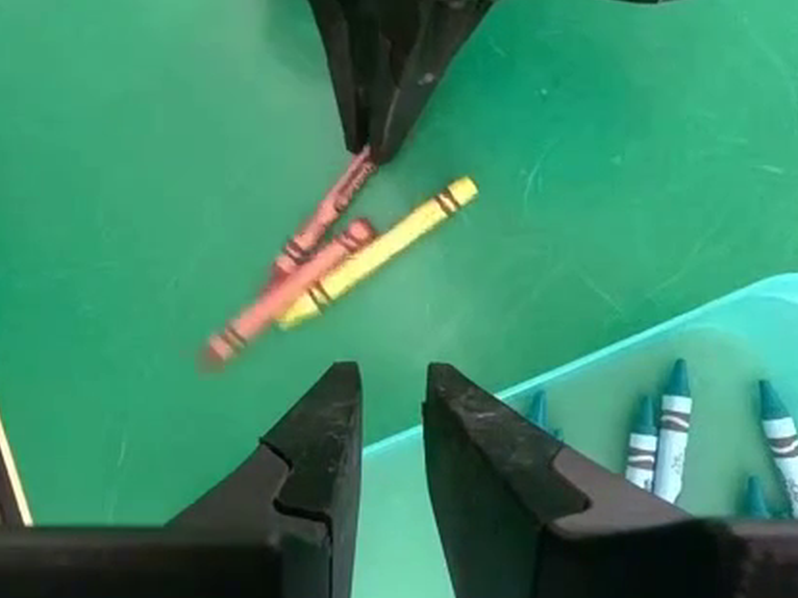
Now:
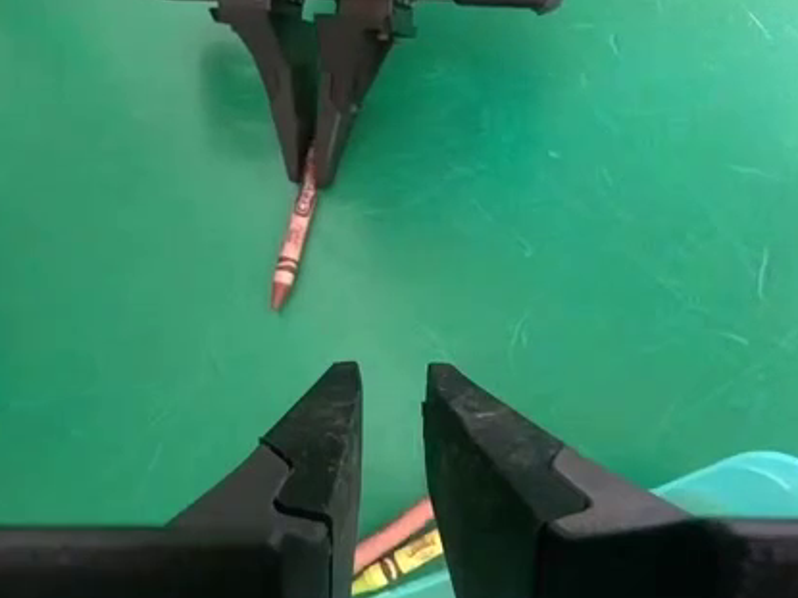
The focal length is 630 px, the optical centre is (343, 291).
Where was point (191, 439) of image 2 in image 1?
[202, 309]
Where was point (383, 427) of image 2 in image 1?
[396, 286]
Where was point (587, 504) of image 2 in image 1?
on the gripper
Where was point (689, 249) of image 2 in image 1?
[725, 74]
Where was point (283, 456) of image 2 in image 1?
on the gripper
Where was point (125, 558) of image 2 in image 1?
on the gripper
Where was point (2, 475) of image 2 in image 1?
[23, 355]
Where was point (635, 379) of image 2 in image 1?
[660, 221]
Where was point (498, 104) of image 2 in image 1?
out of view
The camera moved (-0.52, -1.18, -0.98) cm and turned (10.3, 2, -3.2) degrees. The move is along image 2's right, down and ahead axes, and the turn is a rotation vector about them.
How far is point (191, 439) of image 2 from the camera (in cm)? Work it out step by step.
Same point in image 1: (202, 309)
Lens distortion: small
Corrected for the turn = (202, 309) rotated by (-10.3, -2, 3.2) degrees = (171, 416)
Disparity in y = 416 - 439 = -23 px
Pixels from centre = 416 - 291 = 125 px
Depth = (focal length × move down - pixels from centre × move ahead) / disparity = (630 × (-1.18) - 125 × (-0.98)) / (-23) = (-743.4 - (-122.5)) / (-23) = -620.9 / (-23) = 27.0 cm
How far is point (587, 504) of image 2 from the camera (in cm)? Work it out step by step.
Same point in image 1: it moves with the camera, so can't triangulate
Depth ≈ 6.2 cm
